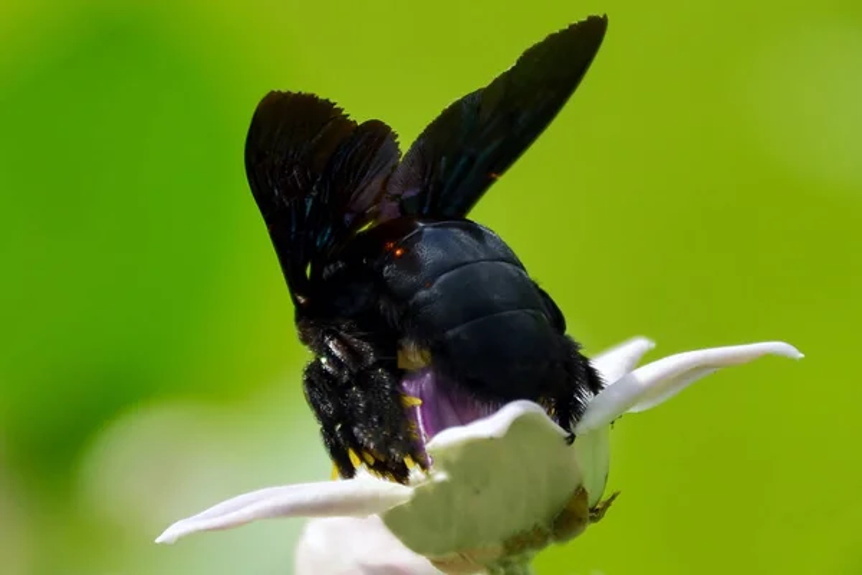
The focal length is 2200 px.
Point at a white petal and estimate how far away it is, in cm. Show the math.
Pixel: (293, 505)
Opposite edges: (158, 539), (408, 488)
Span in the image = √((408 - 158)² + (539 - 488)²) = 255 px
True span ≈ 1.8 cm
Depth = focal length · true span / span in the image = 2200 · 1.8 / 255 = 15.5 cm
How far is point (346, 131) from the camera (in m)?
0.161
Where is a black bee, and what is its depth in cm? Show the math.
Pixel: (414, 262)
Opposite edges: (405, 477), (448, 107)
Span in the image = √((448 - 405)² + (477 - 107)²) = 372 px
True span ≈ 2.7 cm
Depth = focal length · true span / span in the image = 2200 · 2.7 / 372 = 16.0 cm
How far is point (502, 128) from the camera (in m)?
0.168
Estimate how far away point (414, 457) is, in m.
0.161
